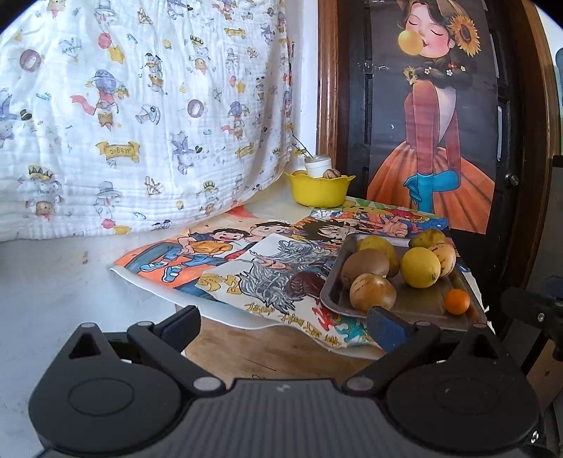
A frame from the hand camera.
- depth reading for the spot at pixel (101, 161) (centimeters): 27
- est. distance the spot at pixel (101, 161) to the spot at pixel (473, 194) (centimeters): 124
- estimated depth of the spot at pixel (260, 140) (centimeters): 66
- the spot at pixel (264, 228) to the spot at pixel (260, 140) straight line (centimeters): 26
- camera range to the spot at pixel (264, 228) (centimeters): 57
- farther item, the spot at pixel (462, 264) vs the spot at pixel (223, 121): spot at pixel (223, 121)
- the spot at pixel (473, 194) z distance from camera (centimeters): 90
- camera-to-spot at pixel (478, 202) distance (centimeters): 90
